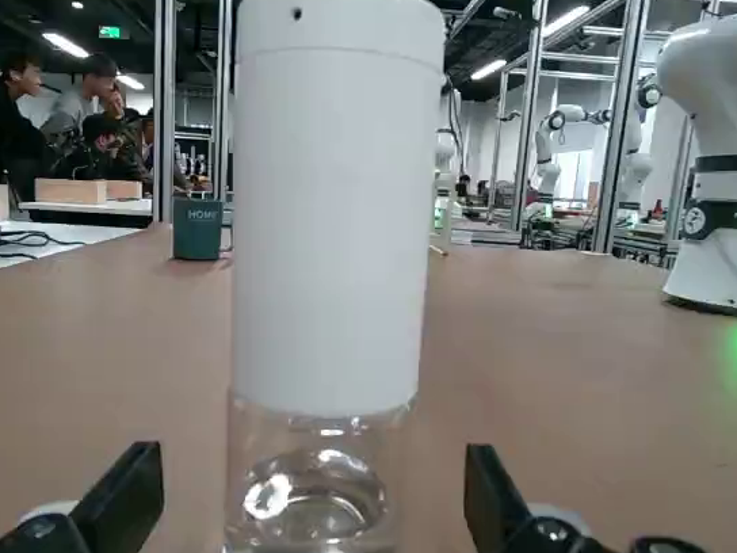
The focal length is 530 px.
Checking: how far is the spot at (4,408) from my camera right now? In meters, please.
0.289 meters.
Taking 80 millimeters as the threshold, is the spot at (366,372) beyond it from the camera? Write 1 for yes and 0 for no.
1
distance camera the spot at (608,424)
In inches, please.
13.2 inches.
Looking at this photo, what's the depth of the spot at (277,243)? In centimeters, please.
14.0 centimeters.
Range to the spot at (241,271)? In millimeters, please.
150 millimeters.
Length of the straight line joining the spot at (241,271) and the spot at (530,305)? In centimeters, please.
59.4 centimeters.
